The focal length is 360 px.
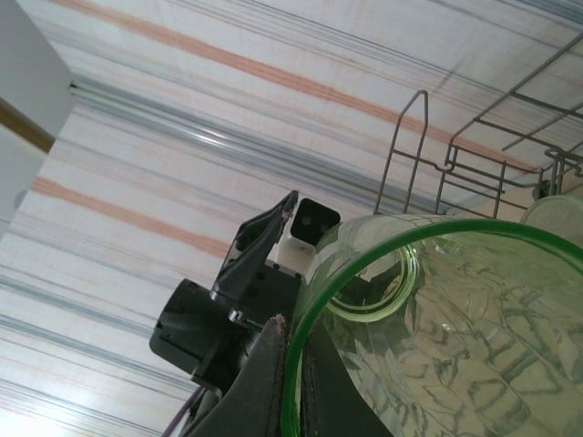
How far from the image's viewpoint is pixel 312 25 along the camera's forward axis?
0.468 meters

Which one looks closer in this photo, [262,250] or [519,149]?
[262,250]

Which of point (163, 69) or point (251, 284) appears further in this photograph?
point (163, 69)

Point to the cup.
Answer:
[455, 337]

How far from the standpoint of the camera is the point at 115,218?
829 mm

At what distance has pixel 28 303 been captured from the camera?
0.771 metres

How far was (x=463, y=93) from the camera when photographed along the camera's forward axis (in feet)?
1.605

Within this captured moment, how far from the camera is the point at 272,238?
23.7 centimetres

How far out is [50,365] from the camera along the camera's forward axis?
29.60 inches

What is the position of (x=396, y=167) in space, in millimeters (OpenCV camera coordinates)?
(227, -104, 759)

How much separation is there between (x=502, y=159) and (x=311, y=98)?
341 mm

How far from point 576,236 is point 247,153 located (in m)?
0.717

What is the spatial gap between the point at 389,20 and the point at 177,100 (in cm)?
53.1

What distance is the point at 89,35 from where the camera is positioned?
2.197 feet

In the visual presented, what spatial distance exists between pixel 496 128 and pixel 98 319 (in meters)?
0.847

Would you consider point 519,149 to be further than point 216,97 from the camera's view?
No

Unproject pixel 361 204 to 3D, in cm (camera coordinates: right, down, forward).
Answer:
(17.7, -2.9, 88.7)

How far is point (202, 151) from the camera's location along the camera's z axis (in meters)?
0.880
